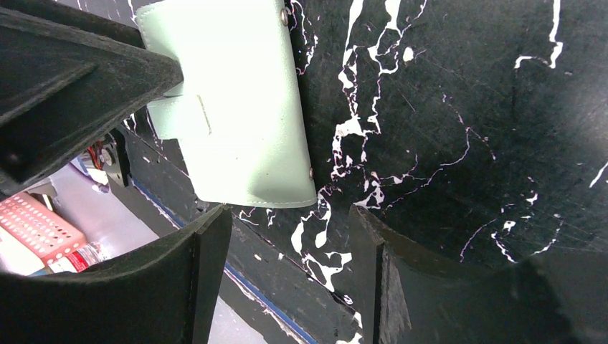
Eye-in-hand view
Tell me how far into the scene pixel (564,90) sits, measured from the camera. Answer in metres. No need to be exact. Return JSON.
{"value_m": 0.09}
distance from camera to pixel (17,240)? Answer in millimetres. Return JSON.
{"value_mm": 581}
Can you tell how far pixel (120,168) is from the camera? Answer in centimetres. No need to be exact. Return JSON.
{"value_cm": 33}
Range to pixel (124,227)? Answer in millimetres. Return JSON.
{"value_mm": 428}
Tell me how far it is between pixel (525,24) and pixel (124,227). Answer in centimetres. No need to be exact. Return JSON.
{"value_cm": 48}
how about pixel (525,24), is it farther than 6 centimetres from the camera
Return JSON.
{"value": true}
